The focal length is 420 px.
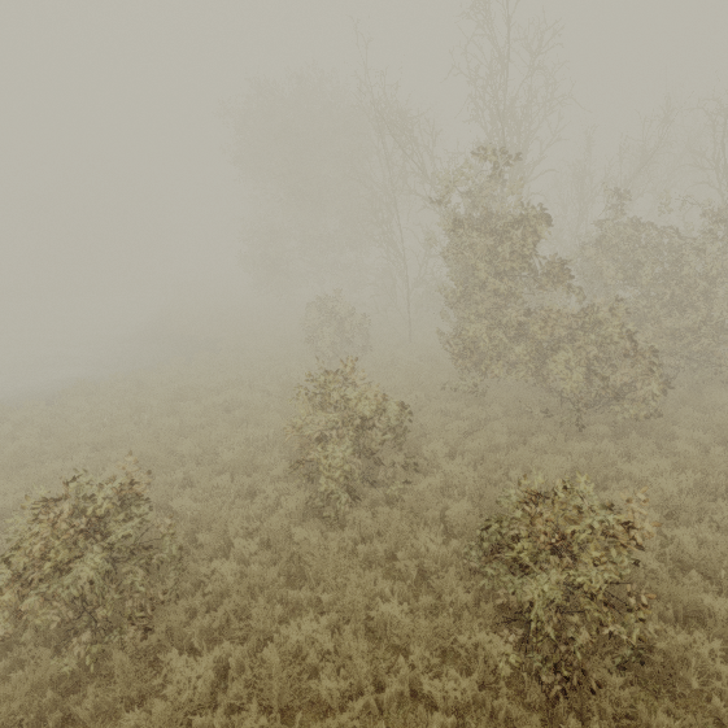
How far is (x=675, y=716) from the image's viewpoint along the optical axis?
3.86 m

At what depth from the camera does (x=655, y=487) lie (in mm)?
7046

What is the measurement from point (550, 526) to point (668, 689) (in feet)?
6.90

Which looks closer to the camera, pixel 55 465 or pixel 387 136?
pixel 55 465

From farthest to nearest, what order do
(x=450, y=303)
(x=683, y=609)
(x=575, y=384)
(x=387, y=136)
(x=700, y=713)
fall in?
(x=387, y=136)
(x=450, y=303)
(x=575, y=384)
(x=683, y=609)
(x=700, y=713)

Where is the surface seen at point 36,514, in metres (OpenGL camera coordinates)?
(-3.87, -1.80, -5.09)

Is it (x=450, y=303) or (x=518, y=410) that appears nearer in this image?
(x=518, y=410)

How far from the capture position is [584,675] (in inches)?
150

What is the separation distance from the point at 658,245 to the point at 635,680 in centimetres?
1206

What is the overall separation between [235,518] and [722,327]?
13190 millimetres

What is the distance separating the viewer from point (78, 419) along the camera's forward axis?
12729 millimetres

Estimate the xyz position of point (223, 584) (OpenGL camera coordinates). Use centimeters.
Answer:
(-201, -319, -601)

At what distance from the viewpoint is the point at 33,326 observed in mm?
34784

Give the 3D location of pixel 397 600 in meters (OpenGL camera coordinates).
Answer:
(0.47, -3.24, -5.56)

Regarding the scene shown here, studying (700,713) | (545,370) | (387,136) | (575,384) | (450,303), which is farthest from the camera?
(387,136)

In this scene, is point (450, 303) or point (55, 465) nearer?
point (55, 465)

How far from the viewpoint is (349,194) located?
26.4 m

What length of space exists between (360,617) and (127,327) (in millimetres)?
30528

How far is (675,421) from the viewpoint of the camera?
9.97 meters

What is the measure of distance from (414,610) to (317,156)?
25.8m

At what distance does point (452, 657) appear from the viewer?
4885 mm
